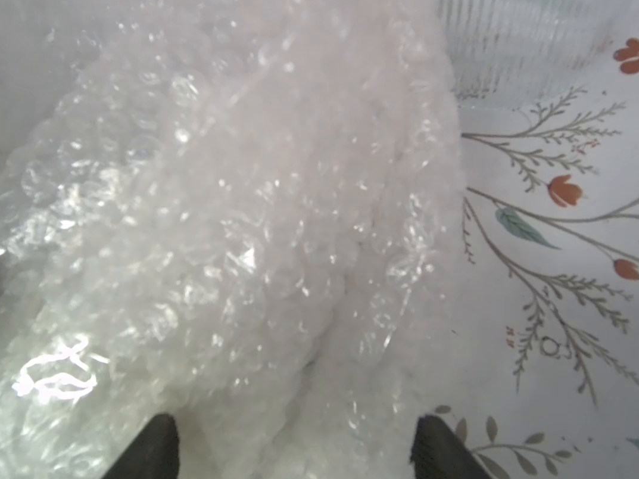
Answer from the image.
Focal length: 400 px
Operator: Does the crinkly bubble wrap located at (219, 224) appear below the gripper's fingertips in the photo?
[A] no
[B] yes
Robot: [A]
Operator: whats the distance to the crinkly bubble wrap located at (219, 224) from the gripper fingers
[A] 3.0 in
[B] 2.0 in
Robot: [B]
